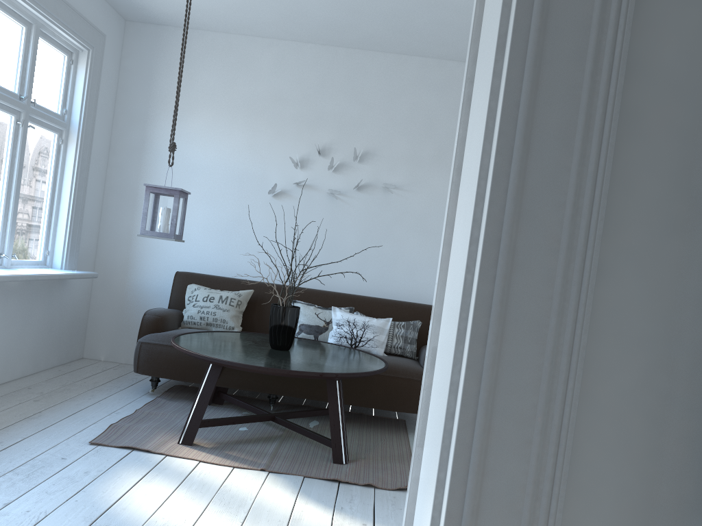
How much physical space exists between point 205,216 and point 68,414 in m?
2.02

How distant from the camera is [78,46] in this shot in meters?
4.32

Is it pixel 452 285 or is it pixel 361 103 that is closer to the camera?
pixel 452 285

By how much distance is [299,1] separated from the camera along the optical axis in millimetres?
4176

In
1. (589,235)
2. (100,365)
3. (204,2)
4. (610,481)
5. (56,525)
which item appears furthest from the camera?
(100,365)

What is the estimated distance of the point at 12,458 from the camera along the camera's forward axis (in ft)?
9.02

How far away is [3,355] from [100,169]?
5.60 feet

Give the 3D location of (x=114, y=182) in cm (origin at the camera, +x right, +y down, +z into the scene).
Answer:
(-196, -76, 502)

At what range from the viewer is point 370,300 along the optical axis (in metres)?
4.74

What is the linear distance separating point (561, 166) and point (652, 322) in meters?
0.30

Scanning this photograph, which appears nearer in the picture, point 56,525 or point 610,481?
point 610,481

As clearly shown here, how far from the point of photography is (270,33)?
16.0 feet

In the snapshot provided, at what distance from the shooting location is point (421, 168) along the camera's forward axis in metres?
4.93

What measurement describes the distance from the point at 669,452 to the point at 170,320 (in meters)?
3.83

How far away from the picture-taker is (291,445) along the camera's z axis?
346cm

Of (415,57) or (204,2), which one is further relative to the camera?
(415,57)

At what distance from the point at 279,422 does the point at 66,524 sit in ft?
5.07

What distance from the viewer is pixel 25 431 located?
311cm

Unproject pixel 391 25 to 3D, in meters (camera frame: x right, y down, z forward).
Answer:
(0.29, -1.79, 4.38)

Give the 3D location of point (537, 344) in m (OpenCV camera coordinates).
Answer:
(0.28, 0.11, 0.92)

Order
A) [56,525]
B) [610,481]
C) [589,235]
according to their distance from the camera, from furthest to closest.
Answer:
[56,525] > [610,481] > [589,235]

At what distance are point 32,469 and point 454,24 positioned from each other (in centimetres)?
368

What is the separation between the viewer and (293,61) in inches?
195
